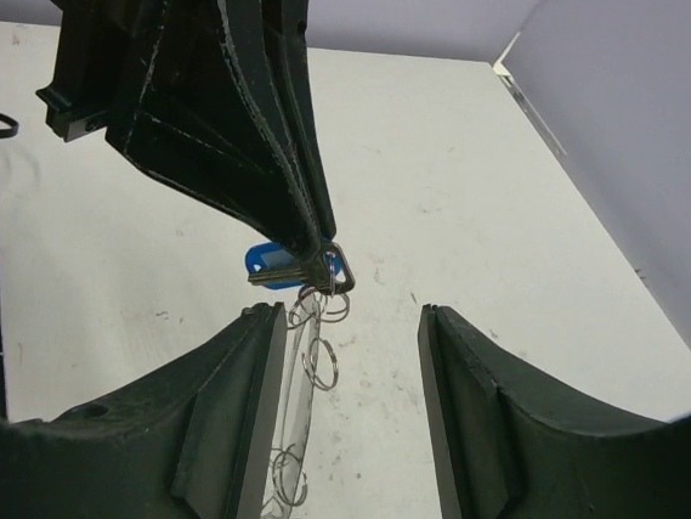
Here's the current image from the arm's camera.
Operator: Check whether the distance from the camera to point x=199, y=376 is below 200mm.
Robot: yep
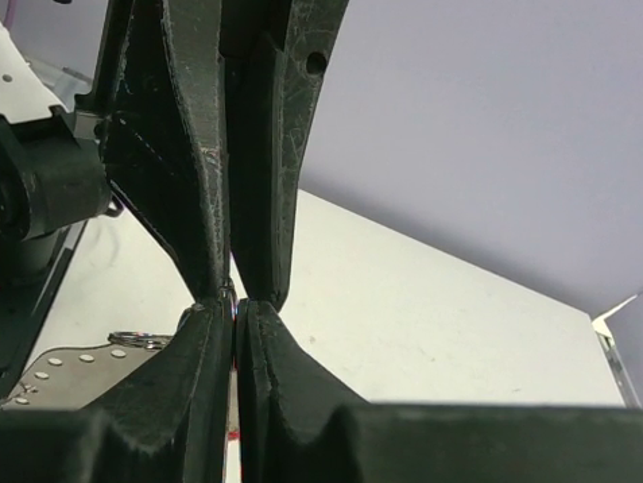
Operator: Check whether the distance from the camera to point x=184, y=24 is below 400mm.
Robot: yep
